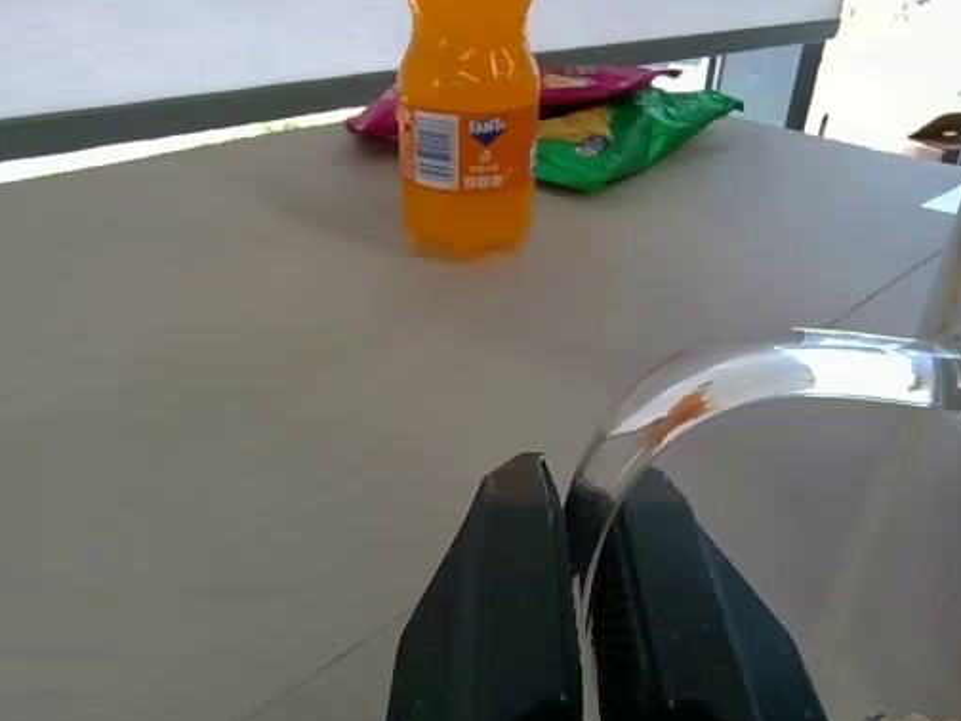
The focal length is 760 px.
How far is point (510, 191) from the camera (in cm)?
34.0
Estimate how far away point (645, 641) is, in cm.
6.4
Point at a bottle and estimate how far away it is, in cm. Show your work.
Pixel: (470, 75)
Edges: (399, 104), (536, 104)
Size in the image = 536 - 399 = 137 px
Physical size ~ 6.0 cm
Distance from the camera = focal length * physical size / size in the image = 760 * 6.0 / 137 = 33.3 cm
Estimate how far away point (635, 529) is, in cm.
7.5
